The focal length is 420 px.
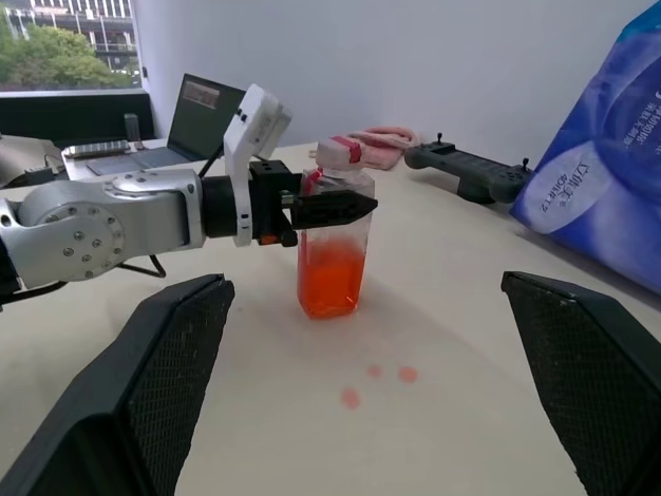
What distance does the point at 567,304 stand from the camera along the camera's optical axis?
7.8 cm

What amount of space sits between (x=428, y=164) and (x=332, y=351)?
47.7 centimetres

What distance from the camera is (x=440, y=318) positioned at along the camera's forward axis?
0.424 m

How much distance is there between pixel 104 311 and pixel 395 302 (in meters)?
0.289

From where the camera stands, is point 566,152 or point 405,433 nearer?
point 405,433

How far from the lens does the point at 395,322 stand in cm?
41.3

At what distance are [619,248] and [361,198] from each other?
33.4 centimetres

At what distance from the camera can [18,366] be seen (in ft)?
1.062

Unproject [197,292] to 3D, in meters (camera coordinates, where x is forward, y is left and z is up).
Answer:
(0.085, 0.027, -0.009)

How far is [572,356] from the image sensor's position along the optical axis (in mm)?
77

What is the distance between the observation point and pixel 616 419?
6.5 centimetres

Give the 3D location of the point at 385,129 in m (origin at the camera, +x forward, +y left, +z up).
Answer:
(0.936, -0.126, 0.268)

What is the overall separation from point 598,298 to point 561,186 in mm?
527

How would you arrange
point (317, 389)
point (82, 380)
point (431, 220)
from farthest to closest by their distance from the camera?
point (431, 220), point (317, 389), point (82, 380)

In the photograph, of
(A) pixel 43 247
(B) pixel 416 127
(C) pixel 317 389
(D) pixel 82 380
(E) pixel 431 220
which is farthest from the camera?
(B) pixel 416 127

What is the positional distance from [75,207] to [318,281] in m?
0.209

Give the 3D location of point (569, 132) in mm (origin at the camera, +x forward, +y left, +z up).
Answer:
(543, -313, 152)

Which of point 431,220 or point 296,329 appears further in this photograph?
point 431,220

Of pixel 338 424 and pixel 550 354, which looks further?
pixel 338 424

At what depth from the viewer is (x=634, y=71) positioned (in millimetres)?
503

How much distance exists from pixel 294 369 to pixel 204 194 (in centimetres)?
16.1

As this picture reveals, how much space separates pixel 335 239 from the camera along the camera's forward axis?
37.1 cm

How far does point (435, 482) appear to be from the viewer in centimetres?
27.0
